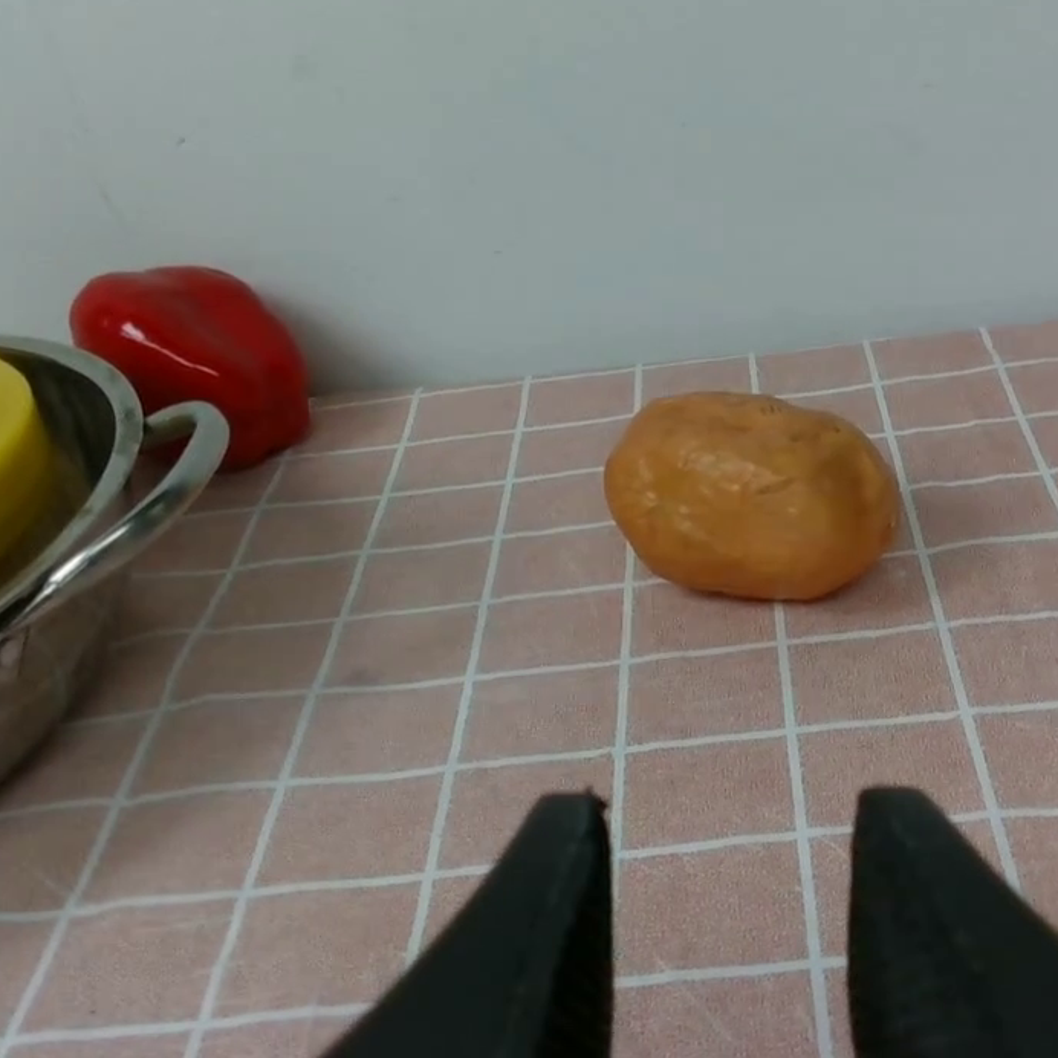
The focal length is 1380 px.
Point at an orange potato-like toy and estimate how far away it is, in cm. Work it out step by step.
Location: (751, 494)
Edge pixels: (603, 480), (900, 513)
Apparent span = √((900 - 603)² + (513 - 480)²) = 299 px
Physical span ≈ 9.4 cm
Depth = focal length · physical span / apparent span = 1380 · 9.4 / 299 = 43.4 cm
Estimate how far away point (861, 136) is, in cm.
54.5
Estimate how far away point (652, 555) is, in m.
0.437
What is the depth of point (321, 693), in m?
0.435
